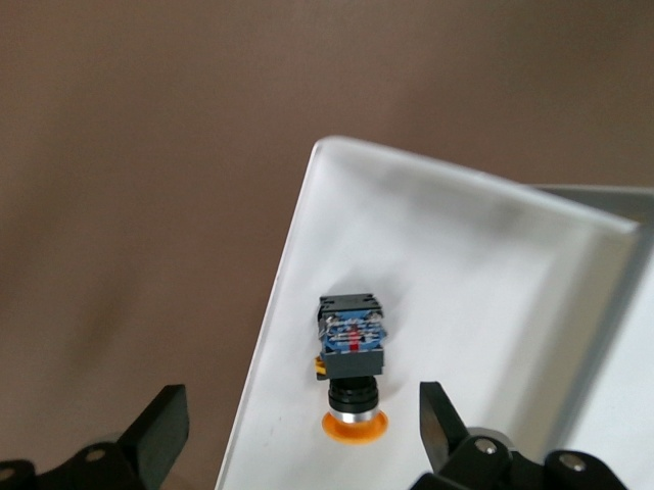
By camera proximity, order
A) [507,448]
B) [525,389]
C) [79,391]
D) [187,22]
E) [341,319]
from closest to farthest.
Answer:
[507,448]
[341,319]
[525,389]
[187,22]
[79,391]

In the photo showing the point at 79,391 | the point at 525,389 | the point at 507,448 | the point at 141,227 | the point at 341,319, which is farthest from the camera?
the point at 79,391

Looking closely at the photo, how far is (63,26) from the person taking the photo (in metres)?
0.387

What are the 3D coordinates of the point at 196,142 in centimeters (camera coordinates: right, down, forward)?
(-14.1, -11.1, 42.0)

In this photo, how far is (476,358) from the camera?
0.263m

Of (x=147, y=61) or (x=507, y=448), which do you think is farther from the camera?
(x=147, y=61)

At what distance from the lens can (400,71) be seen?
422mm

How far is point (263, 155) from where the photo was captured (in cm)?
42.9

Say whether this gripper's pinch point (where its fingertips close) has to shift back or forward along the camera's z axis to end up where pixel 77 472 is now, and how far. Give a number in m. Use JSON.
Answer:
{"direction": "back", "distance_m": 0.067}

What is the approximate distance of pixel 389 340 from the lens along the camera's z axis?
25.3 centimetres

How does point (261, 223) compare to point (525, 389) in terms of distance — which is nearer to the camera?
point (525, 389)

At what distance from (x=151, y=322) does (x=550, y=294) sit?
0.406 metres

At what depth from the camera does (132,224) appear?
0.431m

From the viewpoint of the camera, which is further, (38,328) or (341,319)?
(38,328)

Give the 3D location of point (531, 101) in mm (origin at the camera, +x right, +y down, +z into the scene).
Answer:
(227, -163, 440)

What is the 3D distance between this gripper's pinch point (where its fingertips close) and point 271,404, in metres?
0.126

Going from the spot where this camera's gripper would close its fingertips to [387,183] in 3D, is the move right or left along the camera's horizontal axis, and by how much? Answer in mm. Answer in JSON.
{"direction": "right", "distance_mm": 44}

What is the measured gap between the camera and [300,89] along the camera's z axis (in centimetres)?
41.8

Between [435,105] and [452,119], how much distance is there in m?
0.024

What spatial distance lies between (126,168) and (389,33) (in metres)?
0.314

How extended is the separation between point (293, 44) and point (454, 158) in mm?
213

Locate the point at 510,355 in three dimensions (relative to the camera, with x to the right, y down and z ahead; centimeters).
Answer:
(12.2, 7.3, 26.4)

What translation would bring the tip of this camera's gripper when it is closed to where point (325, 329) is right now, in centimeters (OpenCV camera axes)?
(0.9, -1.2, 6.3)

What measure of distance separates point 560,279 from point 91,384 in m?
0.502

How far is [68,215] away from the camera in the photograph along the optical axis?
423 millimetres

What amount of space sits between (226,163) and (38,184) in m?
0.198

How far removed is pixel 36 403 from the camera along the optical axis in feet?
1.525
